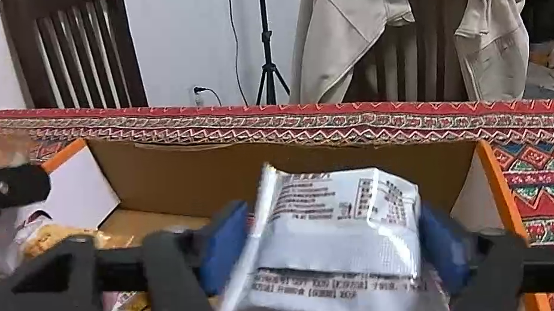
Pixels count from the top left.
Check whether the white packet at (344, 220) measures more than 9.6 cm from side to side.
a) No
b) Yes
Answer: a)
How much is the distance from the white packet at (344, 220) to the box at (161, 187)?
a) 6.5 cm
b) 13.0 cm
c) 26.3 cm
d) 53.1 cm
Answer: c)
